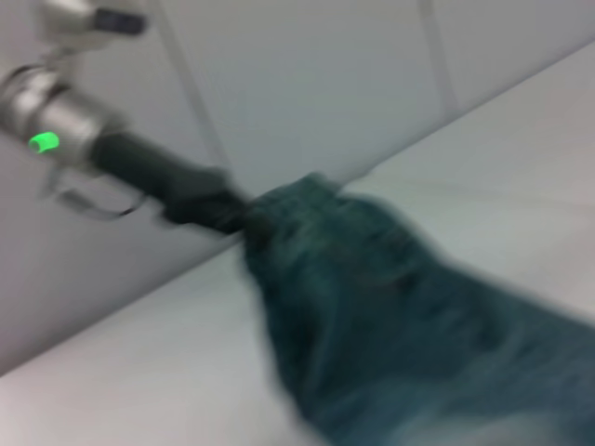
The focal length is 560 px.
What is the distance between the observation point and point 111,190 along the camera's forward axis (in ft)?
2.428

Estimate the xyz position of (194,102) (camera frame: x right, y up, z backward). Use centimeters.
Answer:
(-14.7, 16.4, -76.1)

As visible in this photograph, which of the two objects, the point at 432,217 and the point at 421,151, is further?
the point at 421,151

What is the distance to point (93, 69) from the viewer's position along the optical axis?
2.306ft

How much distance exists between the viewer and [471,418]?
0.339 metres

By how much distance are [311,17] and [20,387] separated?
24.02 inches

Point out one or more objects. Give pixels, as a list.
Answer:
- shorts (391, 307)

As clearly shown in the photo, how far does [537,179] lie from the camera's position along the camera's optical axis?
2.016ft

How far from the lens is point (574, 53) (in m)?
1.023

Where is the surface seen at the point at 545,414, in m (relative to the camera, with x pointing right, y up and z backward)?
(0.136, -0.108, -0.321)

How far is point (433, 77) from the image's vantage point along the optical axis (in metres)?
0.915

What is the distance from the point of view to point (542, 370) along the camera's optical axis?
1.156ft

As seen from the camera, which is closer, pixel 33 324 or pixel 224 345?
pixel 224 345

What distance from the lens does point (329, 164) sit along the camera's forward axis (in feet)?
2.859

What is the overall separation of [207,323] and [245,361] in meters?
0.122

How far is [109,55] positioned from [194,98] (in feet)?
0.382

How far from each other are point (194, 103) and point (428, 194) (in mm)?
332
